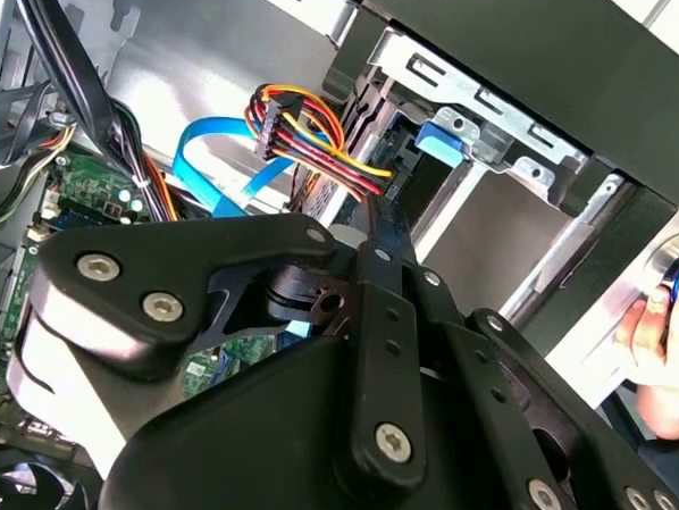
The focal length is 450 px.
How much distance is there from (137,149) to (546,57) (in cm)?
19.4

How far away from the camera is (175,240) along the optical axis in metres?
0.090

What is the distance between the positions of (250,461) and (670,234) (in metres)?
0.412

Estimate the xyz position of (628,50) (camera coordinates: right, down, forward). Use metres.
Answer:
(0.086, -0.061, 0.130)

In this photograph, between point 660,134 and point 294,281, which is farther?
point 660,134

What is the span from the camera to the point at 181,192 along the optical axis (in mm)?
263

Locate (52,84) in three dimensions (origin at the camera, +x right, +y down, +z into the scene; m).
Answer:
(-0.124, -0.074, 0.194)

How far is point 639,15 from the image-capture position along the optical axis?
0.940ft

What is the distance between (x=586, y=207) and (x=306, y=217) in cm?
10.5

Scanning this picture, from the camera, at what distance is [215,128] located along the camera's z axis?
0.595ft

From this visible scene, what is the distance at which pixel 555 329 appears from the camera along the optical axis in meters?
0.174

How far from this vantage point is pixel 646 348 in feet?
1.209

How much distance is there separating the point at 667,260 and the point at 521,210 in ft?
0.750

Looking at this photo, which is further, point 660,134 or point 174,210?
point 174,210

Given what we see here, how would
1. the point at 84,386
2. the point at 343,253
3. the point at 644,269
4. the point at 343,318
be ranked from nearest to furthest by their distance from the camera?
1. the point at 84,386
2. the point at 343,318
3. the point at 343,253
4. the point at 644,269

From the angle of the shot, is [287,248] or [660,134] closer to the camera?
[287,248]

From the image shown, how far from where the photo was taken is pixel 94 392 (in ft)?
0.218

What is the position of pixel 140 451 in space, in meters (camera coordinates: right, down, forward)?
(-0.025, 0.025, 0.057)

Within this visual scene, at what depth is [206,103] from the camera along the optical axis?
29.6 cm

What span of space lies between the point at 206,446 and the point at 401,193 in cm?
12.4

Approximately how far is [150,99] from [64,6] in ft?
0.261

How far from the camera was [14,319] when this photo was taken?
1.111 ft

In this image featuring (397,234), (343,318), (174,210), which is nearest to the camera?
(343,318)
